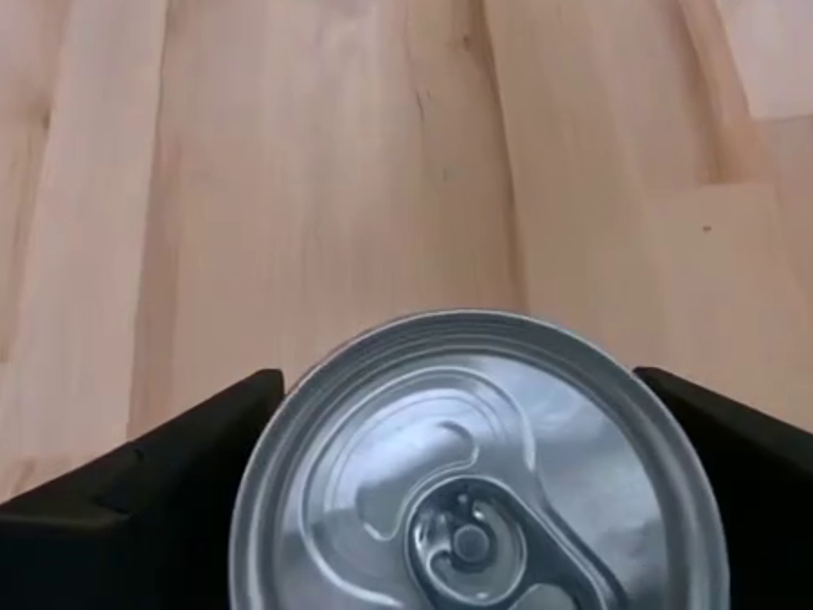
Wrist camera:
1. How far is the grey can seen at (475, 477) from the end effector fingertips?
Around 0.034 metres, I'd say.
